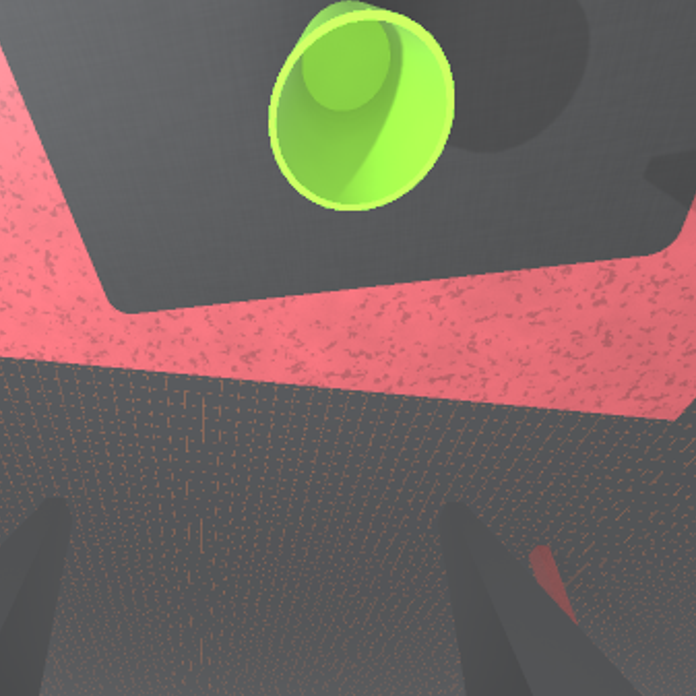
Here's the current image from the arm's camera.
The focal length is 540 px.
The direct distance between the cup near column 360, row 108 and the spot at column 110, row 550 works out to 243 cm.
From the viewpoint of this photo, the cup near column 360, row 108 is 34 cm away.
Seen from the camera, the spot at column 131, row 269 lies at a depth of 39 cm.
The depth of the spot at column 333, row 533 is 224 cm.
